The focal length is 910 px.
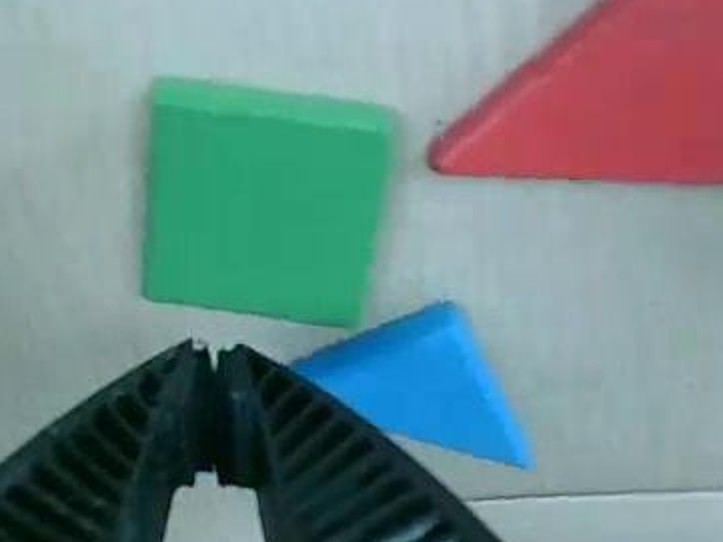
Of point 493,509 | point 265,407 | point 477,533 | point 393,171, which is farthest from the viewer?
point 493,509

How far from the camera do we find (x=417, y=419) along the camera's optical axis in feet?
0.520

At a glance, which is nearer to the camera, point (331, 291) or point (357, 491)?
point (357, 491)

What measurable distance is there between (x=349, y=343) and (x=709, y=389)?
6.5cm

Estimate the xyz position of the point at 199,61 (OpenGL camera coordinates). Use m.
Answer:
(-0.024, 0.031, -0.133)

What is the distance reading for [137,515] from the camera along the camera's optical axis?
10.0 cm

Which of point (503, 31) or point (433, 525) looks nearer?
point (433, 525)

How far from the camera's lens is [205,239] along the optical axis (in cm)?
14.4

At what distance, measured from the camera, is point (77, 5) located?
0.128 metres

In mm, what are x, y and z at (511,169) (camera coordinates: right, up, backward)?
(23, 16, -141)

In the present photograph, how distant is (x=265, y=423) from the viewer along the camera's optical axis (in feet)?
0.375

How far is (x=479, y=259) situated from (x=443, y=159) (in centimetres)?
2.1

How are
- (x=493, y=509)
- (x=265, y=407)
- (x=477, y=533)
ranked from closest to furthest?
(x=477, y=533) < (x=265, y=407) < (x=493, y=509)

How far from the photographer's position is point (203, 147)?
0.446 ft

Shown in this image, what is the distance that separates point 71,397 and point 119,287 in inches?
1.03

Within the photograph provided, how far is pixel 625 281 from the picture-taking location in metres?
0.156

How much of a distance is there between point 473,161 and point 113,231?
5.9 centimetres

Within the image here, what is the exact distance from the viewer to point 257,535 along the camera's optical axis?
0.181 metres

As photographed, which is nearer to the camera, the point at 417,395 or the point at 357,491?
the point at 357,491

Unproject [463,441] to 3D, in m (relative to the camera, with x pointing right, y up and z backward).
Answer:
(0.018, -0.030, -0.161)

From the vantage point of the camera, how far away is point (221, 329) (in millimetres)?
156

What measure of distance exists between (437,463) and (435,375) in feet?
0.091
